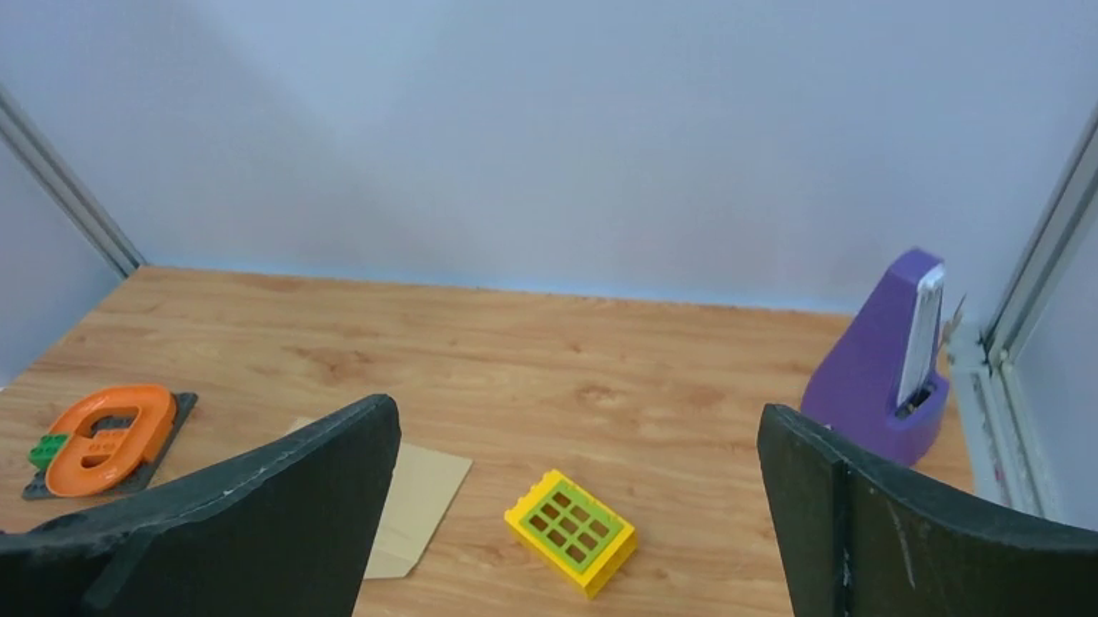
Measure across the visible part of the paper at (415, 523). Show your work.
Physical span ≈ 12.5 cm
Edges: (401, 576), (436, 452)
Span in pixels = √((436 − 401)² + (576 − 452)²) = 129 px
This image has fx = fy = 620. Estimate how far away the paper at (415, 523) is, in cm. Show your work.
Depth = focal length × physical span / span in pixels = 620 × 12.5 / 129 = 60.1 cm
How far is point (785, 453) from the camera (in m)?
0.125
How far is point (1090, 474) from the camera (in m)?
0.515
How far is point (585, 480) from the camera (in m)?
0.584
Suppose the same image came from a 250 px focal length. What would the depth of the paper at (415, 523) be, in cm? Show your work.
Depth = focal length × physical span / span in pixels = 250 × 12.5 / 129 = 24.2 cm
